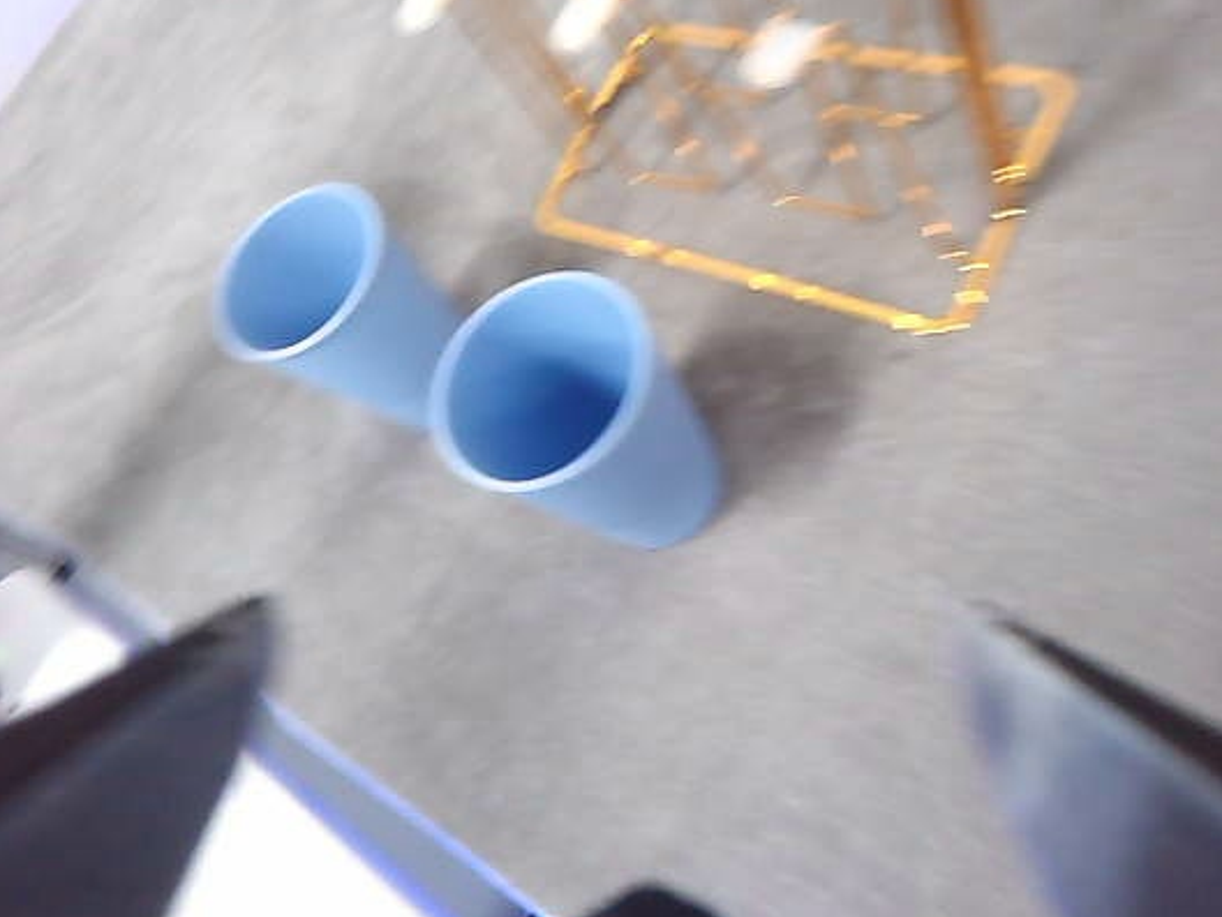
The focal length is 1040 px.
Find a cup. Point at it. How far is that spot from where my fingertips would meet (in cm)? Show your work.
Where the fingertips would meet: at (636, 622), depth ~ 13.4 cm
Cup: at (560, 407), depth ~ 41.9 cm
Forward = object depth - fingertip depth = 41.9 - 13.4 = 28.5 cm
Right of the fingertips ~ -3.1 cm
Down from the fingertips ~ -3.2 cm
Straight-line distance = sqrt(forward**2 + right**2 + down**2) = sqrt(28.5**2 + (-3.1)**2 + (-3.2)**2) = 28.8 cm
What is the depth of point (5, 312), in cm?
69.1
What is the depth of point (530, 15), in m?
0.588
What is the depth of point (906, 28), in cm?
48.4
